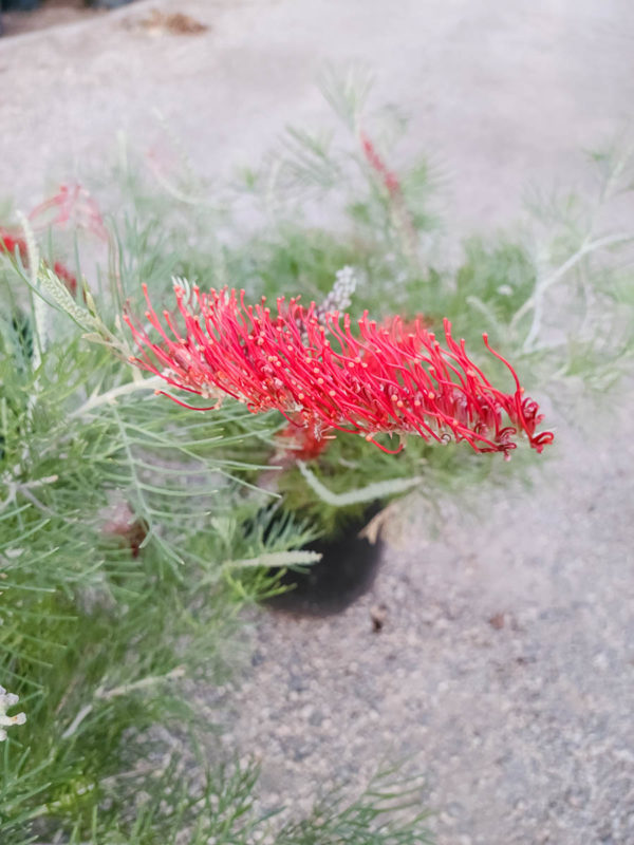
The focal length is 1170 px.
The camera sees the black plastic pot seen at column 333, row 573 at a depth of 56.0 in.
